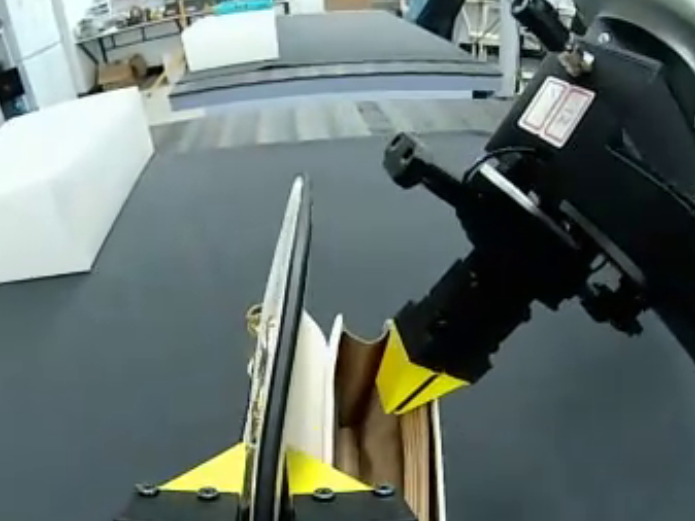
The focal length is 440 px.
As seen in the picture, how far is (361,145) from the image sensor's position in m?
0.769

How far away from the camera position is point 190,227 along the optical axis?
1.895 feet

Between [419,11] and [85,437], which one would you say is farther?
[419,11]

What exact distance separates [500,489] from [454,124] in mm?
720

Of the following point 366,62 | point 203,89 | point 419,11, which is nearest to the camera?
point 203,89

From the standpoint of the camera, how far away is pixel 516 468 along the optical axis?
1.005 ft

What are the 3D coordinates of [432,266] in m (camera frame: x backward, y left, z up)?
(-0.502, -0.099, -0.006)

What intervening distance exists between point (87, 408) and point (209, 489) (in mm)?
348

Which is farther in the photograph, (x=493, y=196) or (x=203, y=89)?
(x=203, y=89)

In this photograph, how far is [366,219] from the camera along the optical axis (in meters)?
0.581

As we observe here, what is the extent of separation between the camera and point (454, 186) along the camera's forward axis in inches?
5.61

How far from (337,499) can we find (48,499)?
0.339 m

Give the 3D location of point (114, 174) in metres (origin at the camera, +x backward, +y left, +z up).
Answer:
(-0.602, 0.356, 0.143)

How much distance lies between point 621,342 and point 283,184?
1.698 ft

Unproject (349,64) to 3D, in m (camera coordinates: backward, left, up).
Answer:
(-1.289, -0.028, 0.619)

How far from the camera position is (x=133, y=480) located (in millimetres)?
289

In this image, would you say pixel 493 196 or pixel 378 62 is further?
pixel 378 62

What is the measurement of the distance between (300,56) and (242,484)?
1536 millimetres

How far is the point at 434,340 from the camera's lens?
18.2cm

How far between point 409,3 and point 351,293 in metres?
5.011

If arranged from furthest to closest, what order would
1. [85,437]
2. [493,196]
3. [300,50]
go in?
[300,50]
[85,437]
[493,196]

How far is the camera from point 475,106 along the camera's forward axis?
953 millimetres

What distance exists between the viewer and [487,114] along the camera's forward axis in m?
0.904
